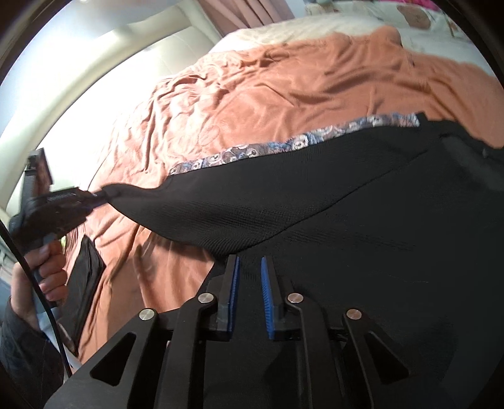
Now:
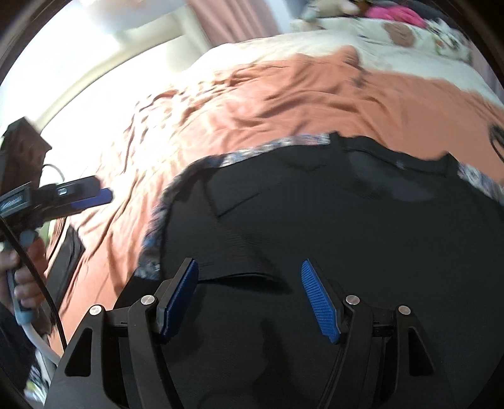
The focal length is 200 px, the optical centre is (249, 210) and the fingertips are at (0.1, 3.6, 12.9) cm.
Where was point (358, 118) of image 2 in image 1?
[432, 99]
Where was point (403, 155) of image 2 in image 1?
[481, 143]
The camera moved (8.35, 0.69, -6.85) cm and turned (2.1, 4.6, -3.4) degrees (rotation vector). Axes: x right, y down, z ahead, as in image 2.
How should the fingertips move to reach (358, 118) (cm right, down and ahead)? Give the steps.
Match in image 1: (432, 99)
Lens distortion: too large to triangulate
Depth ≈ 24.1 cm
Right of the camera ≈ 16.3 cm
Down from the camera ≈ -13.8 cm
From the fingertips = (right, down, depth) − fingertips = (16.3, -13.8, 24.1) − (0.1, 3.6, 12.9) = (16.2, -17.4, 11.2) cm
Would closing now pinch that exact spot? no
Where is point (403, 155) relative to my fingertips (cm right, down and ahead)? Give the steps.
Match in image 1: (481, 143)
Lens distortion: too large to triangulate
Depth ≈ 17.3 cm
Right of the camera ≈ 17.9 cm
Down from the camera ≈ -6.4 cm
From the fingertips = (right, down, depth) − fingertips = (17.9, -6.4, 17.3) − (0.1, 3.6, 12.9) = (17.8, -10.0, 4.4) cm
Would closing now pinch that exact spot? no
